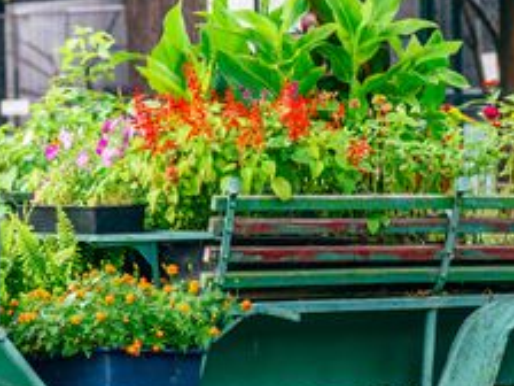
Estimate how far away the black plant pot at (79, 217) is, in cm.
931.2
